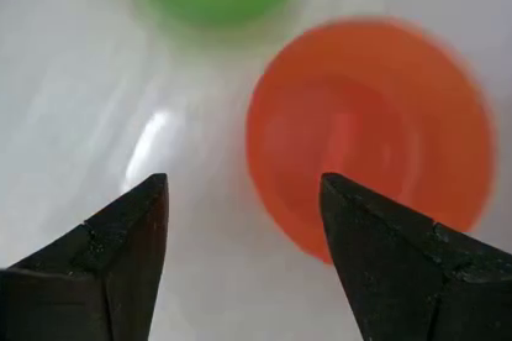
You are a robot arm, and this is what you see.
Gripper pointing at the orange bowl at <368, 110> with under 1 inch of offset from its axis? -> No.
How far forward is the orange bowl at <368, 110>, measured from the fingertips along where the gripper points, in inches? Digits only. -> 4.3
